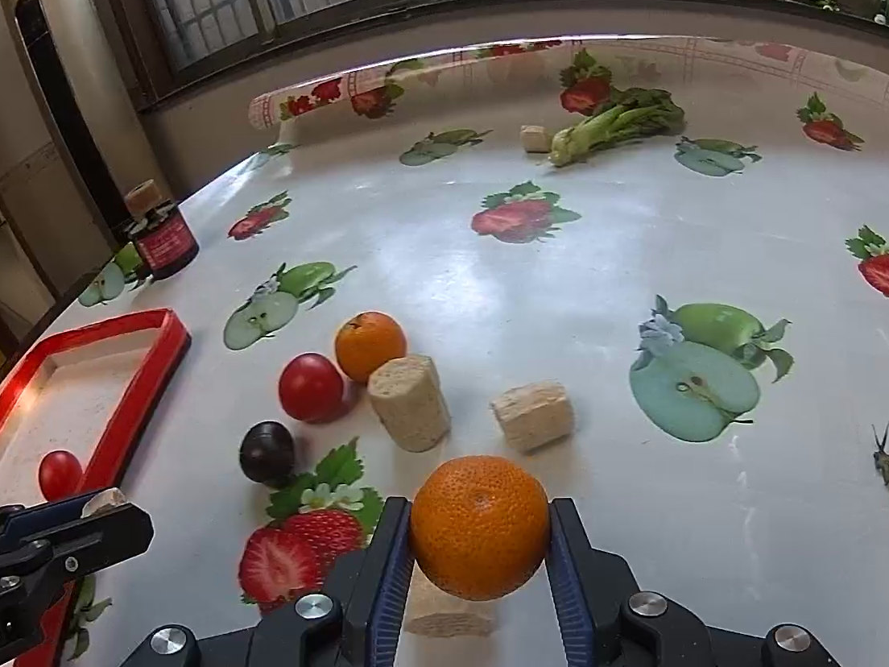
Operator: From the camera, how far is the beige cut block at (407, 401), in cm? Tell me briefly.
Robot: I'd say 18.8 cm.
Operator: how wide would u say the orange at (478, 518) is
[cm] Tell me briefly.
Robot: I'd say 3.1 cm.
Operator: Estimate the beige cut block at (407, 401)'s real width, not how big it looks in the image. [cm] Tell me briefly.
Robot: Around 2.7 cm, I'd say.
Operator: The beige cut block at (407, 401) length, in cm? Tell me briefly.
Robot: I make the beige cut block at (407, 401) about 4.0 cm.
